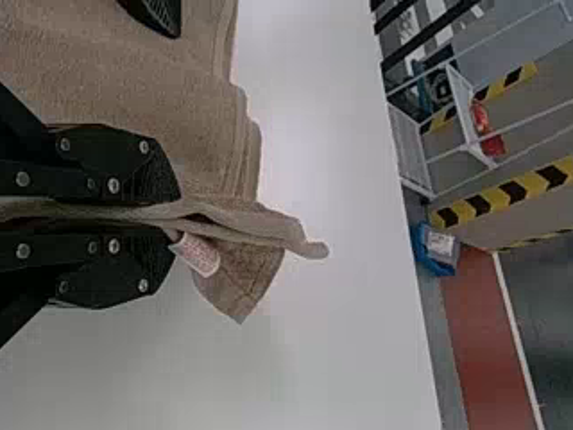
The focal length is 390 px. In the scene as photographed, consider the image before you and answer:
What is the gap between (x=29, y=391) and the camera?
205 mm

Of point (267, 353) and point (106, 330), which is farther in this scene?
point (267, 353)

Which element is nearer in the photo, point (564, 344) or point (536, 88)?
point (536, 88)

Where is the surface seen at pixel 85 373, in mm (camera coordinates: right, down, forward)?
(-111, 88, 222)

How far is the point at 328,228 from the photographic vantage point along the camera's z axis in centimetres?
39.2

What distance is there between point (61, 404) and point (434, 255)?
2001mm

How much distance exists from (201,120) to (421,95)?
8.363 feet

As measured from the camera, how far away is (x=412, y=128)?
2405mm

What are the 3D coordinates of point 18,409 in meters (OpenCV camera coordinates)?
(-0.132, 0.096, 0.200)

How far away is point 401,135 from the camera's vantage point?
228.0cm

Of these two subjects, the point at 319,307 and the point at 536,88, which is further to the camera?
the point at 536,88

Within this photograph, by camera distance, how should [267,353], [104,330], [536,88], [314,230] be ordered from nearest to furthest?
[104,330], [267,353], [314,230], [536,88]

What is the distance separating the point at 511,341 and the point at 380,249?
2586mm

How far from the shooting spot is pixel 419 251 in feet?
6.555

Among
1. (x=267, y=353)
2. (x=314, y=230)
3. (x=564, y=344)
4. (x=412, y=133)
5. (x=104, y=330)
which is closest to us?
(x=104, y=330)

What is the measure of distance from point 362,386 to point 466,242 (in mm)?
2413

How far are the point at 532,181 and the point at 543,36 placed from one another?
815mm

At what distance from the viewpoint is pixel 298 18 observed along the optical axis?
498 mm

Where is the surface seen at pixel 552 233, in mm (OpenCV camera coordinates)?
(1689, 119, 2345)

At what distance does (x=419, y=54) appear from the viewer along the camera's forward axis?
10.132ft

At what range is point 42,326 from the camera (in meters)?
0.218

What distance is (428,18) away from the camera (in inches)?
154.07

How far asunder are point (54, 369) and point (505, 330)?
111.73 inches
